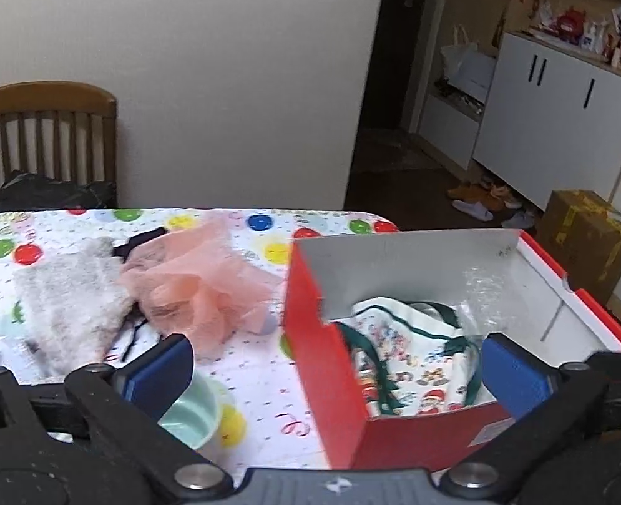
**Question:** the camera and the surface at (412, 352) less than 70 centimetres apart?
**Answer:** Yes.

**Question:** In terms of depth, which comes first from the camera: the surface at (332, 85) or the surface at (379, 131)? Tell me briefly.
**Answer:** the surface at (332, 85)

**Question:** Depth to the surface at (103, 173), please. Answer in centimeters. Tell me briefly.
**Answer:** That's 114 centimetres.

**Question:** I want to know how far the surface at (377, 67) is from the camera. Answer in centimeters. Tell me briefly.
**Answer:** Close to 294 centimetres.

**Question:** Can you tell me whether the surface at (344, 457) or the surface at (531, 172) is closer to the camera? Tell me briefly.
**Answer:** It's the surface at (344, 457).

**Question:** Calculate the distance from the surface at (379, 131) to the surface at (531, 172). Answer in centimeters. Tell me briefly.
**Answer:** Approximately 125 centimetres.

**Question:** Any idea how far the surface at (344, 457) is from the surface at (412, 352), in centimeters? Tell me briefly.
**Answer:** 17 centimetres

